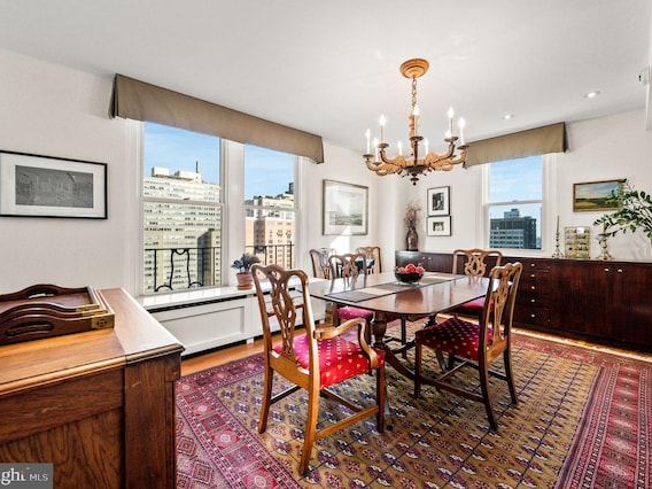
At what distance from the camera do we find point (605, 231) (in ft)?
11.2

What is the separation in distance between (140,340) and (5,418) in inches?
12.0

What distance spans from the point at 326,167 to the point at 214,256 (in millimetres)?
2023

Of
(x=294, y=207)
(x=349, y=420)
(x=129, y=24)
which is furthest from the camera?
(x=294, y=207)

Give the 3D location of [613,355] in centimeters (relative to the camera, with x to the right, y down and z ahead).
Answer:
(280, 108, 296)

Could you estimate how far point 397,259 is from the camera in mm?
5039

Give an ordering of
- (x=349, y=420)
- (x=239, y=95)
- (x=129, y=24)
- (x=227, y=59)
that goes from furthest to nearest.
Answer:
(x=239, y=95) → (x=227, y=59) → (x=129, y=24) → (x=349, y=420)

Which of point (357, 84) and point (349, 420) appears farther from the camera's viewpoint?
point (357, 84)

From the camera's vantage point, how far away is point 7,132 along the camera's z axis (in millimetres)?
2472

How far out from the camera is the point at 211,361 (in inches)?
118

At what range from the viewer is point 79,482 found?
0.80m

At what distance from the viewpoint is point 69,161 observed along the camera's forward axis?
269 centimetres

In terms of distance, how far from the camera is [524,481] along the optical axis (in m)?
1.47

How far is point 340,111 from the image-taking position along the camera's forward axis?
349 centimetres

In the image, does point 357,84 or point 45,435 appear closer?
point 45,435

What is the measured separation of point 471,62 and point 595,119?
227cm

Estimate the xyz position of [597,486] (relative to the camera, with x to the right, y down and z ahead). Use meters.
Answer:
(1.28, 1.14, 1.44)

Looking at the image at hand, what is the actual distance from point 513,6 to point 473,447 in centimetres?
254

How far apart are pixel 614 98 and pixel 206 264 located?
455cm

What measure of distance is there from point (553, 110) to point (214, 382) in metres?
4.26

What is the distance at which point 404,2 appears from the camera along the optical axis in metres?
1.82

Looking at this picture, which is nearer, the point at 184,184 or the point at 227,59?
the point at 227,59

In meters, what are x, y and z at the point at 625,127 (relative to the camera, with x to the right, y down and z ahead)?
(3.29, -1.28, 3.33)
